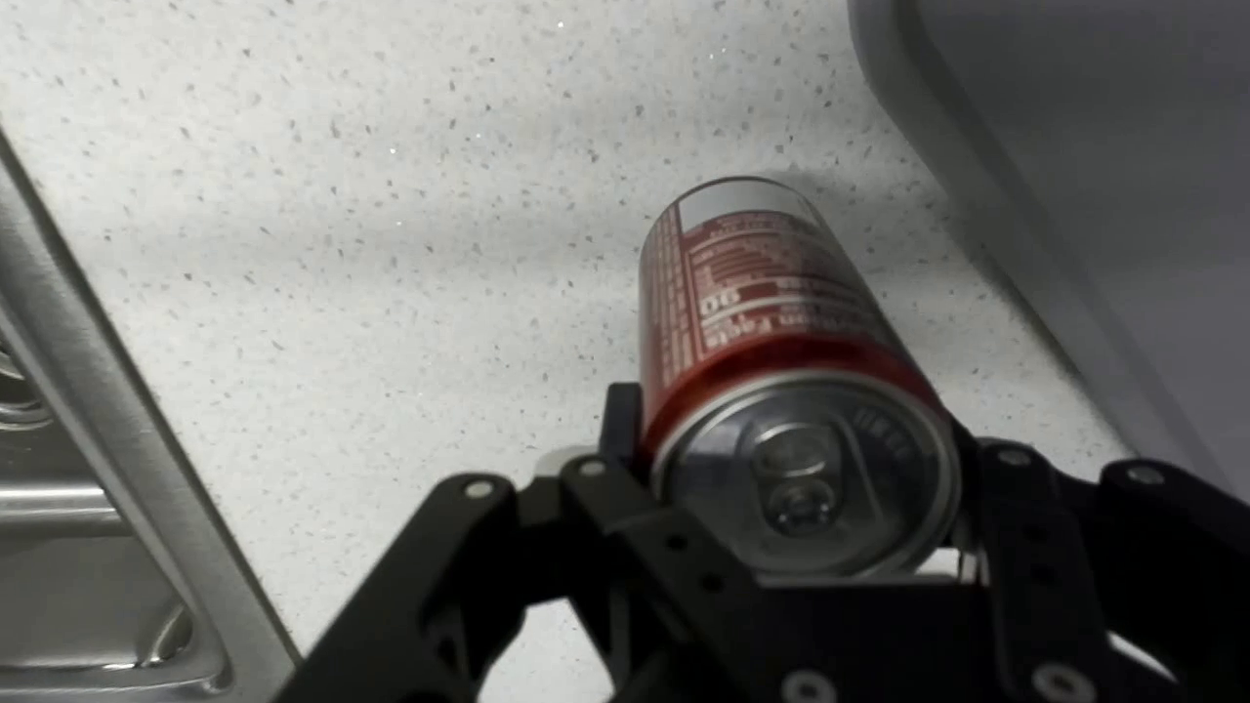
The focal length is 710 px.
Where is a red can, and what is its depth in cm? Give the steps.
Position in the image: (801, 447)
Opposite edges: (650, 475), (888, 323)
Apparent size = √((888 - 650)² + (475 - 323)²) = 282 px
True size ≈ 5.5 cm
Distance from the camera = focal length · true size / apparent size = 710 · 5.5 / 282 = 13.8 cm
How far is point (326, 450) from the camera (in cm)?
29.6
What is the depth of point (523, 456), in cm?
29.5
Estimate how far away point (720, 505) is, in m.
0.135
